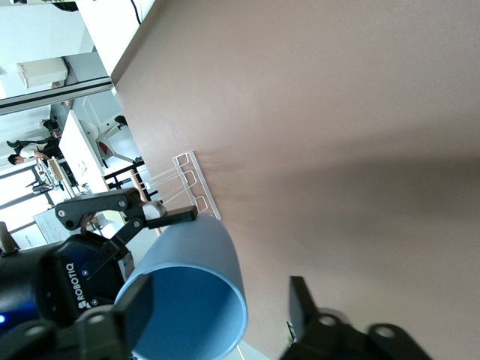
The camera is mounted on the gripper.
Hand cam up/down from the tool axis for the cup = down
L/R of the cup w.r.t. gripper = left
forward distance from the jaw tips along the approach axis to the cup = 4.7 cm
